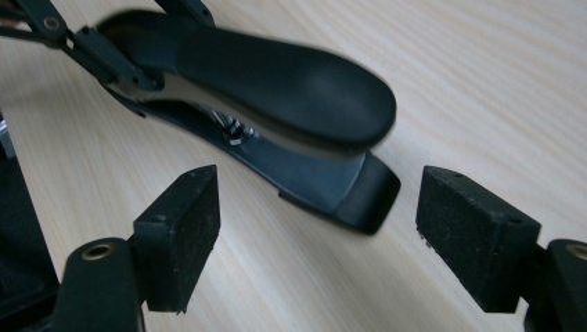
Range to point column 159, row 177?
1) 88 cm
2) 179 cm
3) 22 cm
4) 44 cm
3
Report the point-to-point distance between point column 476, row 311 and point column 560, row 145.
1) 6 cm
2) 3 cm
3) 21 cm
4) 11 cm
4
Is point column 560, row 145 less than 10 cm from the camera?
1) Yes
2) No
2
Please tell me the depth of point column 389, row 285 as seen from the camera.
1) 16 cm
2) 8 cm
1
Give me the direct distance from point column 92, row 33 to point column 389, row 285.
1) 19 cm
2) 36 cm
1
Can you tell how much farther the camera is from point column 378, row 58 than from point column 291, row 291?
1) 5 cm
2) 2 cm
1
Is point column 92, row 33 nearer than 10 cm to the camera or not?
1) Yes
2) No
2
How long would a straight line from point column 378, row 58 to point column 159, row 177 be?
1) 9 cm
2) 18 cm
2
